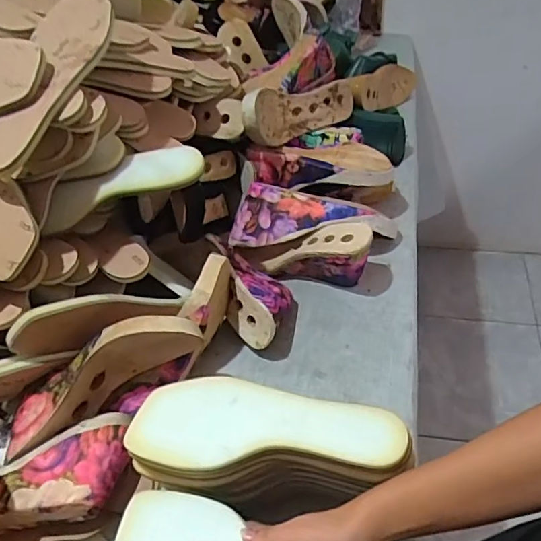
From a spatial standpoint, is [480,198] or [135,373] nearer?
[135,373]

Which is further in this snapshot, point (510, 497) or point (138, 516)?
point (138, 516)

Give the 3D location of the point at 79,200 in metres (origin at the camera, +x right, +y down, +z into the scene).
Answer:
(-0.215, -0.080, 0.585)

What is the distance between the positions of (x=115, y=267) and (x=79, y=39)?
0.829ft

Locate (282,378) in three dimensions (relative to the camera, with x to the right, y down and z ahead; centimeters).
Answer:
(1.5, 13.3, 62.6)

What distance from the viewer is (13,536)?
1.720ft

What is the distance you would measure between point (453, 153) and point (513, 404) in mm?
759

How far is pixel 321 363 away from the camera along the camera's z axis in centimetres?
63.3

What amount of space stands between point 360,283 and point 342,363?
0.421ft

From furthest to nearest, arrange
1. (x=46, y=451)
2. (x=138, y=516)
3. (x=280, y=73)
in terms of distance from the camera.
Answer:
1. (x=280, y=73)
2. (x=46, y=451)
3. (x=138, y=516)

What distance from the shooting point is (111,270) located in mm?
605

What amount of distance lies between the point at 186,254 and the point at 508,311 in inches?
48.22

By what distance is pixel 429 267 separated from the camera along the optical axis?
5.502ft

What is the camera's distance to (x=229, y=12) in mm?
918

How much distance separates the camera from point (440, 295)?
162.1 cm

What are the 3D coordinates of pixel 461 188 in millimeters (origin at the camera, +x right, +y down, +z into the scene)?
(628, -268, 1606)

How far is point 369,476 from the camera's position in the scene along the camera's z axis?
41.1cm

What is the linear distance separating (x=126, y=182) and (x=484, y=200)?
139.9 cm

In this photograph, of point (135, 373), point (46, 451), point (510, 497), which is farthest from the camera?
point (135, 373)

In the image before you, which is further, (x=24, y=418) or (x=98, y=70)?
(x=98, y=70)

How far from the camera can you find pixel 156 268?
694mm

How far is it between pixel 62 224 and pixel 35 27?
8.94 inches

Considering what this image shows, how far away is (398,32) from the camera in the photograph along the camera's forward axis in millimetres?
1270
